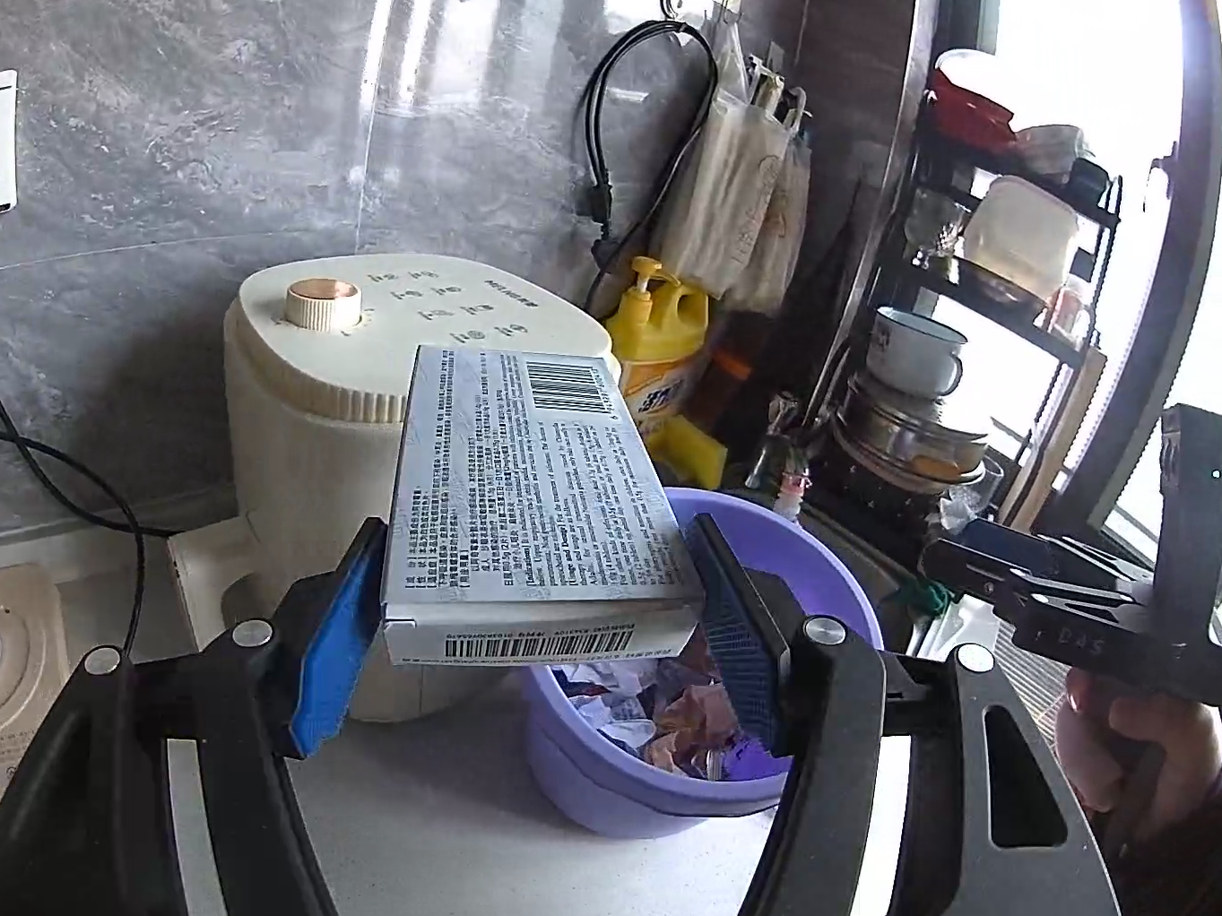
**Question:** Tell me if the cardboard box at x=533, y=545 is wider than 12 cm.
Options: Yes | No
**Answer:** No

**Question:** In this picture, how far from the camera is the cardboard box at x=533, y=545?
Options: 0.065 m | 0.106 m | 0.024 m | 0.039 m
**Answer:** 0.106 m

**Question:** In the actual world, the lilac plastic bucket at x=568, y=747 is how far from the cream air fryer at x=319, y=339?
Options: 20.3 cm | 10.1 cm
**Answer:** 20.3 cm

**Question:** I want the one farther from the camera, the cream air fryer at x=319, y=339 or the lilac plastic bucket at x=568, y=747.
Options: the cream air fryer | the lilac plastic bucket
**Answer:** the cream air fryer

